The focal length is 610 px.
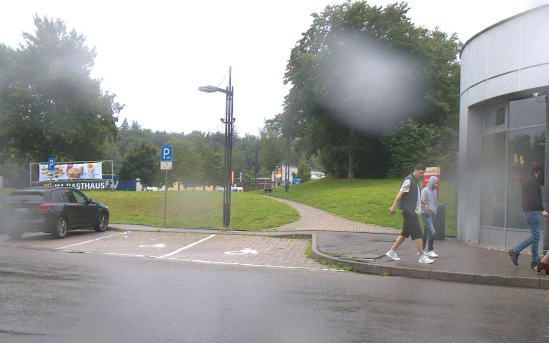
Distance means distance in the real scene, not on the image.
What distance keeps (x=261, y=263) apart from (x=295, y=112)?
33.3 metres

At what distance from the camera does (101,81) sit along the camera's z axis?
63041 millimetres

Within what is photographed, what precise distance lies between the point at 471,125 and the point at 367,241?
4.26 meters

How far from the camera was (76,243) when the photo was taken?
61.5 ft

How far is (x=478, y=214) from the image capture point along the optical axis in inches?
662

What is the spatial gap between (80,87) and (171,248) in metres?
37.7

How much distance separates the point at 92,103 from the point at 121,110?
3756 mm

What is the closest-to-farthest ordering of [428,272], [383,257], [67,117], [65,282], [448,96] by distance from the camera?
1. [65,282]
2. [428,272]
3. [383,257]
4. [448,96]
5. [67,117]

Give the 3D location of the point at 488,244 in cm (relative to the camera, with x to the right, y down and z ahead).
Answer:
(575, 187, 1625)

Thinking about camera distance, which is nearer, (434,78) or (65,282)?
(65,282)

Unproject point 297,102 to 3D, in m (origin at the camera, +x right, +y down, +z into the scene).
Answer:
(1.73, -4.87, 45.49)

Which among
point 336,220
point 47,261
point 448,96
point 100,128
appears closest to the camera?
point 47,261

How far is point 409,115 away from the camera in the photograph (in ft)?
147

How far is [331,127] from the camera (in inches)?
2004

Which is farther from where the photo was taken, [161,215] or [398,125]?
[398,125]

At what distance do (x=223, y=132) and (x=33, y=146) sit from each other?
140 feet

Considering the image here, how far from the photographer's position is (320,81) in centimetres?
4628

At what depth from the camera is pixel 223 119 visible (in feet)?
76.4

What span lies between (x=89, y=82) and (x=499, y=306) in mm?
56809

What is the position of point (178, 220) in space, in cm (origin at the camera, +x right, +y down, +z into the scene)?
(-408, 200, 2583)

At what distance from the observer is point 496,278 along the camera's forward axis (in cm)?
1005

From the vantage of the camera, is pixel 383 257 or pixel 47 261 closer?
pixel 383 257

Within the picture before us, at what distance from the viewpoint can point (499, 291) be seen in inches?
370
